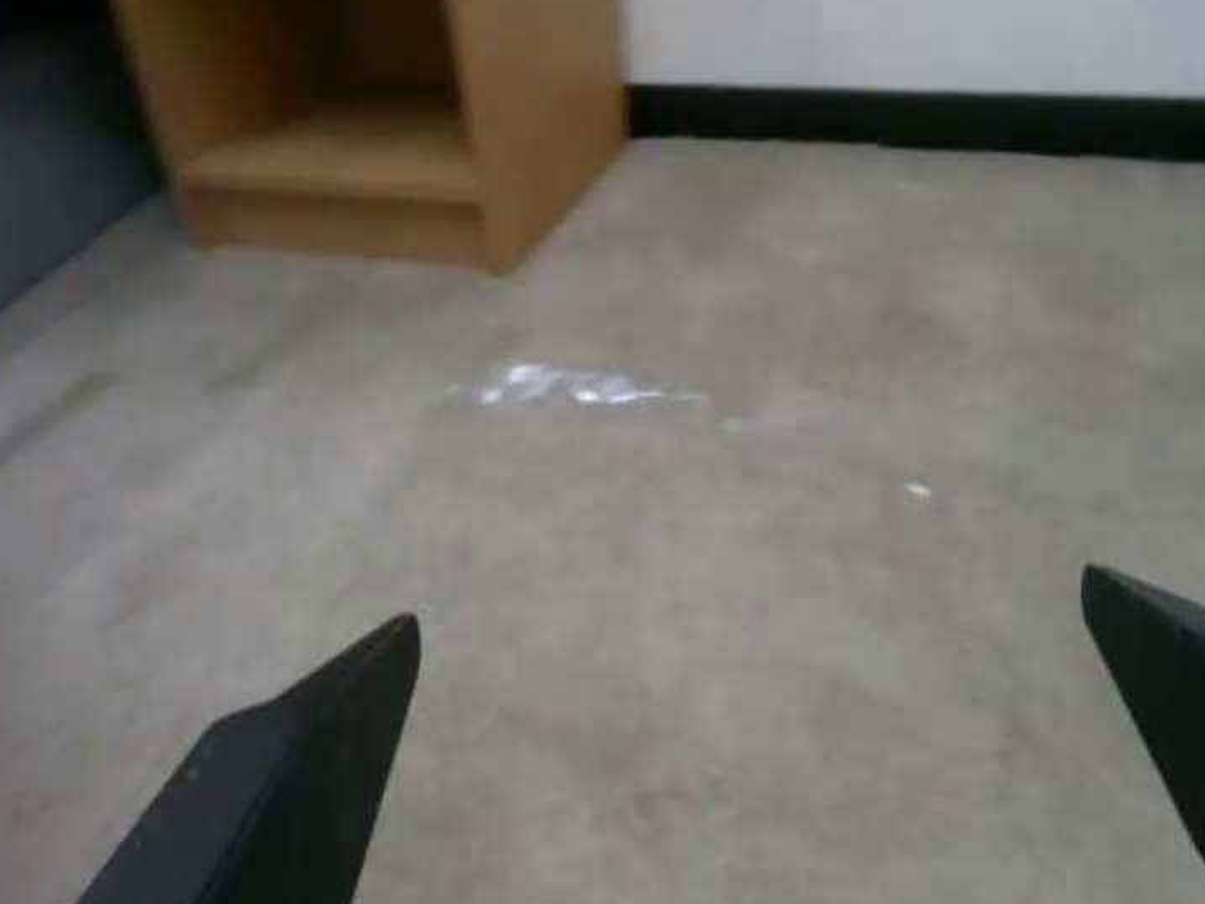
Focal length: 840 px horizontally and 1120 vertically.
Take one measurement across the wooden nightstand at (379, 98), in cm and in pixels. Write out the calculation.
True span: about 49.6 cm
Edge pixels: (142, 98), (626, 98)
Span in pixels = 626 - 142 = 484 px
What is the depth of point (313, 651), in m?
0.48
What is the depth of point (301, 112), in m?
0.98
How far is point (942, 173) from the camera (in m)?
0.88
